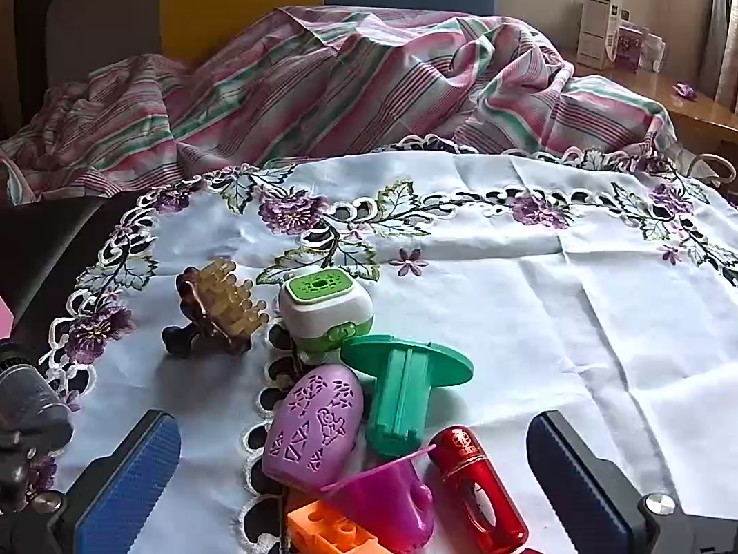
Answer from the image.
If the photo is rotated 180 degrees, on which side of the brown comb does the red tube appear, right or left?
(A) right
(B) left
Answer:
B
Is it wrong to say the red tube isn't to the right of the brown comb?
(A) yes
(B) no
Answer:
A
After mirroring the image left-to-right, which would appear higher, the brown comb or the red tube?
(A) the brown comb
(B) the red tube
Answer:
A
